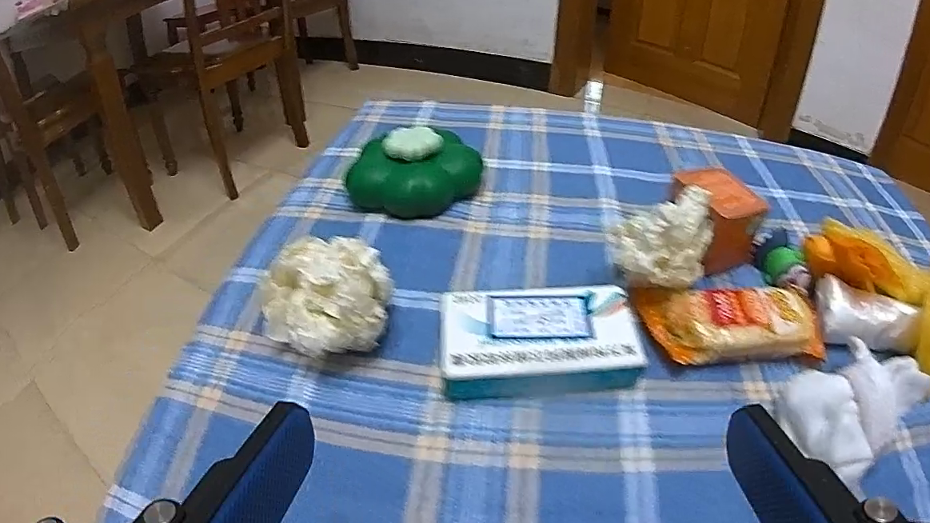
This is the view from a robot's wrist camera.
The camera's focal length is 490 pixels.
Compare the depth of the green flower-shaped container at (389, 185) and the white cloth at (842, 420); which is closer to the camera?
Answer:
white cloth
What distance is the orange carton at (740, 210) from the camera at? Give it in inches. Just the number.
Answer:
10.4
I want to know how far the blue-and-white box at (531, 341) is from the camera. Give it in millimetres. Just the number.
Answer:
217
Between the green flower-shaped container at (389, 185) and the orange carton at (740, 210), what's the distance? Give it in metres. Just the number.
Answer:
0.214
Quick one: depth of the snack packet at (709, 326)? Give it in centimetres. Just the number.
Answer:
22.8
